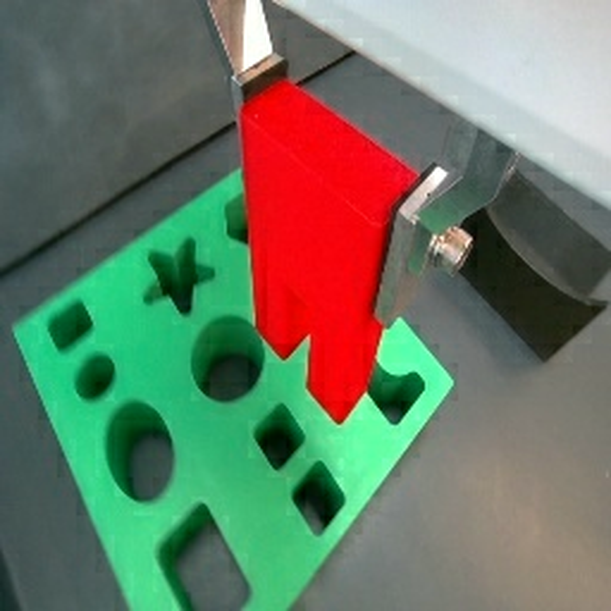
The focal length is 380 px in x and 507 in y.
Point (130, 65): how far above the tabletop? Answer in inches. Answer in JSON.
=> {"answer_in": 2.7}
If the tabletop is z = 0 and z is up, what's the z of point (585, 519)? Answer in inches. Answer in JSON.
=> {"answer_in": 0.0}
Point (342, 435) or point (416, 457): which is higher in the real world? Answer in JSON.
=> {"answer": "point (342, 435)"}
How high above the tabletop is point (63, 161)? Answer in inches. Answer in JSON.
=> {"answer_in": 1.6}
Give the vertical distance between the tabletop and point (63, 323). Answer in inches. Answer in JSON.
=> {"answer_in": 1.6}
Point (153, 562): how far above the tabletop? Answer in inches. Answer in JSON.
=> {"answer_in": 1.9}
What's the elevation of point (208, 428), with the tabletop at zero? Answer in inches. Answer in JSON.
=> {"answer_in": 1.9}
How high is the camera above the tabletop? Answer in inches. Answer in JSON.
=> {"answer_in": 11.8}
